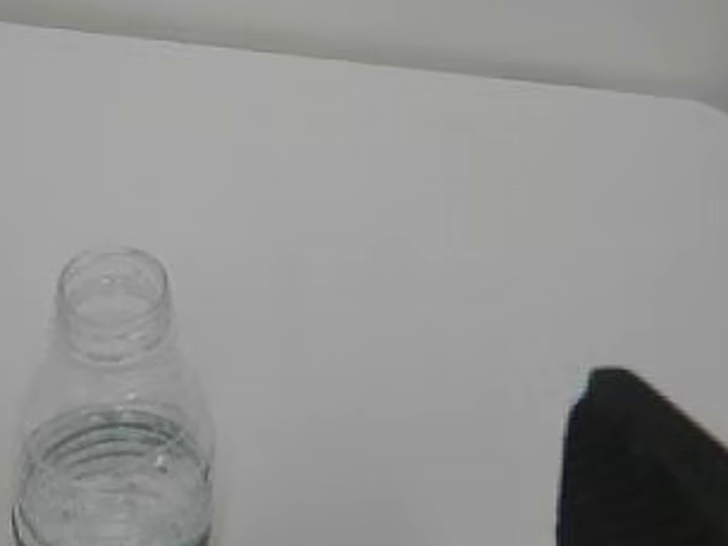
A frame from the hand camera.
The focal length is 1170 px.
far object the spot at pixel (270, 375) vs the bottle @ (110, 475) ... The spot at pixel (270, 375)
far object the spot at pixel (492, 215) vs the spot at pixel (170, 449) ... The spot at pixel (492, 215)
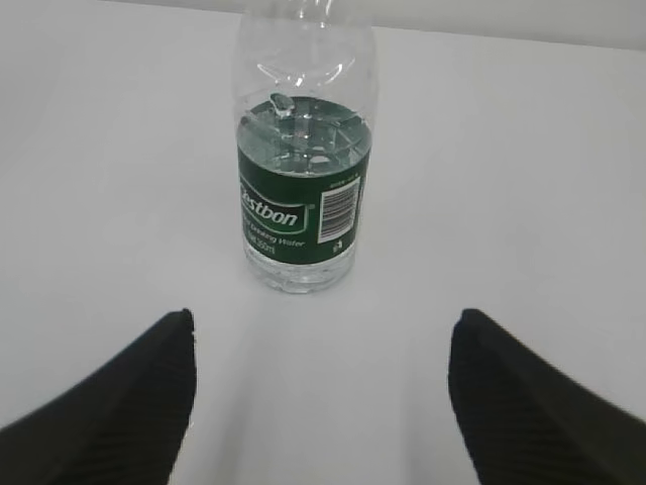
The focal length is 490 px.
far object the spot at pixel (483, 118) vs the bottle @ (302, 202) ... The spot at pixel (483, 118)
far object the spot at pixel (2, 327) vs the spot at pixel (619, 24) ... The spot at pixel (619, 24)
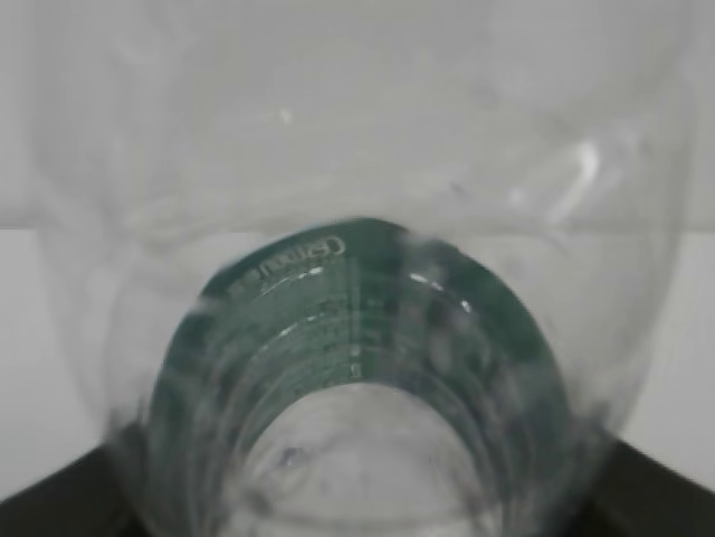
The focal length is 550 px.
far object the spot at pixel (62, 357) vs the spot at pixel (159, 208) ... The spot at pixel (159, 208)
